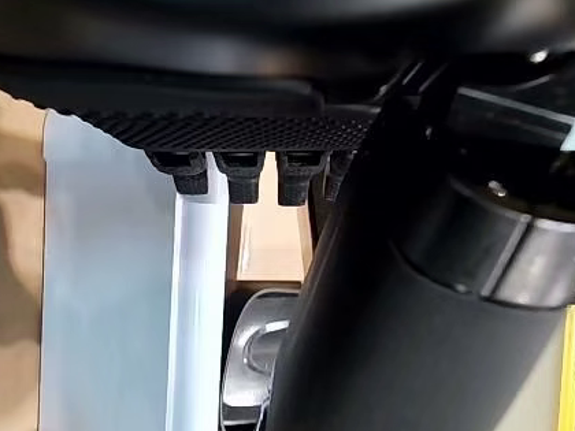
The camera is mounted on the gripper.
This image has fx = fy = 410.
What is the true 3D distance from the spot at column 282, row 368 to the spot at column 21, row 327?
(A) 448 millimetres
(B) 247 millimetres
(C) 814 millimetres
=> (A) 448 millimetres
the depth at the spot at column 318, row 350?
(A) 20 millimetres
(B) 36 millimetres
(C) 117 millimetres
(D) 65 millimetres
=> (D) 65 millimetres
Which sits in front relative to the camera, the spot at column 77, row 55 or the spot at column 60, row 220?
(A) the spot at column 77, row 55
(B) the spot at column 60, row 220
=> (A) the spot at column 77, row 55
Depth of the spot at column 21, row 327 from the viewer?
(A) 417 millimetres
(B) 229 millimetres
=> (A) 417 millimetres
